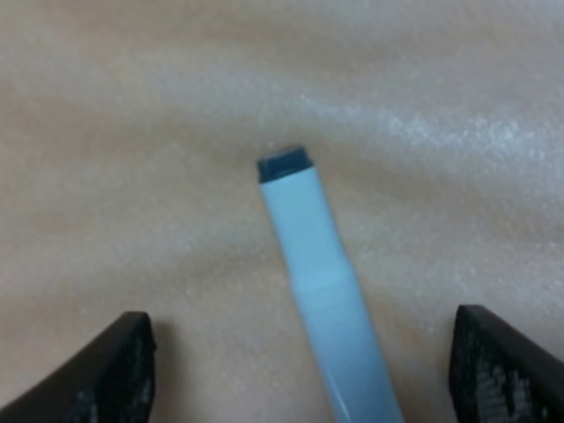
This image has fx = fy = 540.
I'd like to know the distance between the spot at pixel 232,21 and the spot at pixel 392,45.
[a] 21 mm
[b] 74 mm
[c] 39 mm
Answer: c
I'd like to know the distance between the spot at pixel 289,123 and the spot at pixel 166,256.
[a] 45 mm
[b] 21 mm
[c] 9 mm
[d] 4 mm
Answer: a
I'd like to know the distance between the spot at pixel 372,311 and the spot at pixel 422,67.
[a] 277 mm
[b] 63 mm
[c] 133 mm
[d] 579 mm
Answer: b
What's the camera depth reading for the spot at pixel 166,256?
[a] 352 mm
[b] 217 mm
[c] 134 mm
Answer: c
Compute the depth of the spot at pixel 392,45 in camera coordinates.
[a] 207 mm
[b] 133 mm
[c] 55 mm
[d] 85 mm
Answer: b
Depth reading at the spot at pixel 372,311?
[a] 287 mm
[b] 583 mm
[c] 1184 mm
[d] 141 mm
Answer: d
